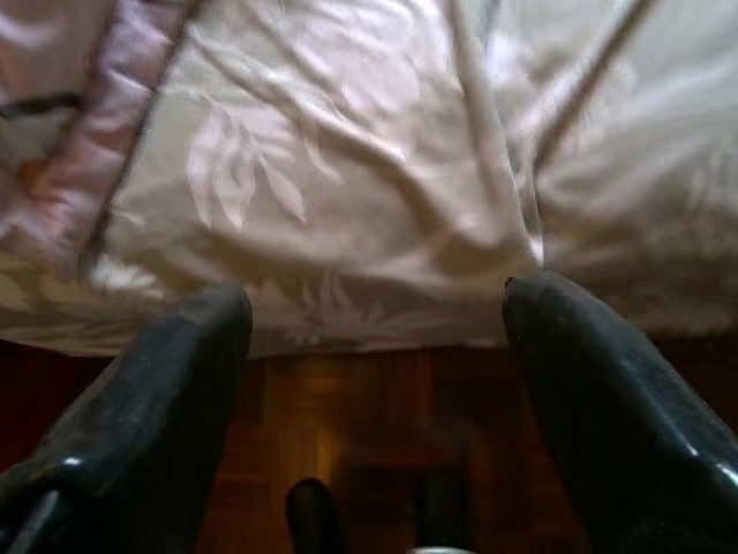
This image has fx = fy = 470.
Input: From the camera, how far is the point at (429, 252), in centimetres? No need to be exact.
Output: 33
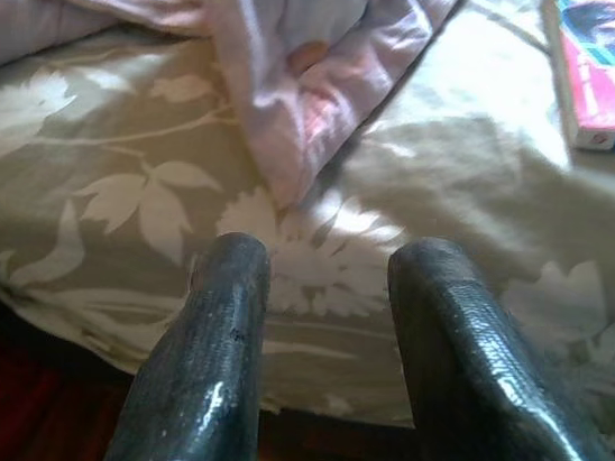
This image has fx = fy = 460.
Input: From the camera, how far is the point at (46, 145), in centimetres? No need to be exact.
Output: 27
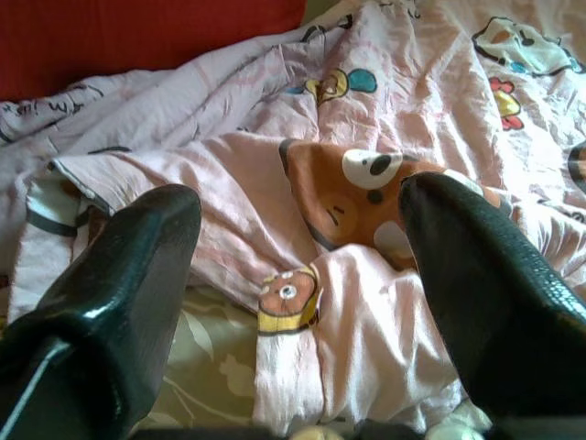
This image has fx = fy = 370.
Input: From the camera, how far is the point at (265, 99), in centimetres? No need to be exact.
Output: 52
